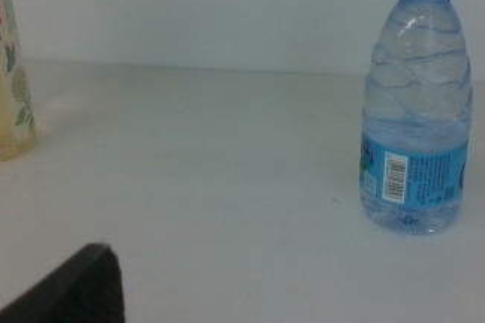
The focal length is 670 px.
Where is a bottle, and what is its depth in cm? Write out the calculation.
Position in the image: (416, 105)
Edges: (364, 91), (472, 99)
Apparent size = √((472 − 364)² + (99 − 91)²) = 108 px
True size ≈ 6.2 cm
Distance from the camera = focal length × true size / apparent size = 670 × 6.2 / 108 = 38.5 cm
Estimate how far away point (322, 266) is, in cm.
38.9
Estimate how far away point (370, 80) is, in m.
0.401
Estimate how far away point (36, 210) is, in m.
0.446
